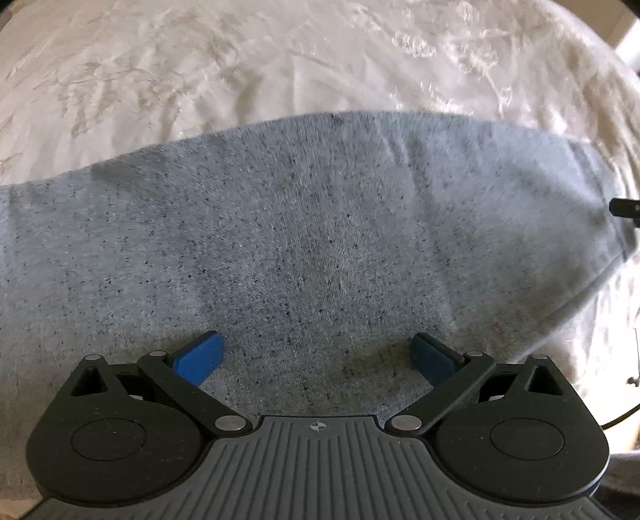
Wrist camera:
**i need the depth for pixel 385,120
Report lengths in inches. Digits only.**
6.6

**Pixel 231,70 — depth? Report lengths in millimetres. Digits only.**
193

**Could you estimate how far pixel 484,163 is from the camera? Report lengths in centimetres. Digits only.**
17.2

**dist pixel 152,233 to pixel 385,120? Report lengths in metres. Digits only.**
0.152

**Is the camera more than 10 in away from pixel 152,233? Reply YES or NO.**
NO

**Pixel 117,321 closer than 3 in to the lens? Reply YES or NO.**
NO

